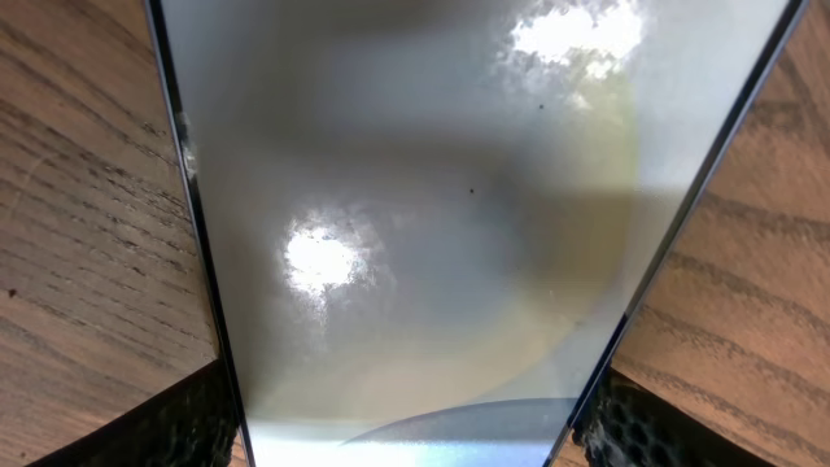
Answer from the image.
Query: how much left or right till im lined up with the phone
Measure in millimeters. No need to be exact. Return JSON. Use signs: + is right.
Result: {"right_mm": 7}
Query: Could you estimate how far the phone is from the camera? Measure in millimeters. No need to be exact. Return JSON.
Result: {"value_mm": 69}
